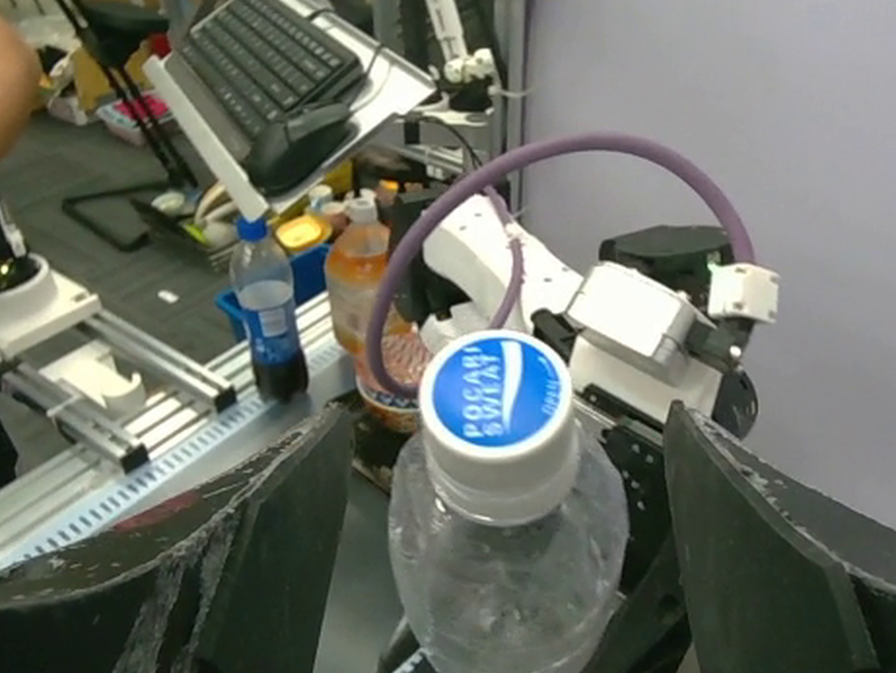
Q: How far off is the cap seen at (500,430) from the hand's fingertips?
A: 0.8 cm
Q: Determine how far the end effector tips are from the bottle seen at (510,506).
A: 1.8 cm
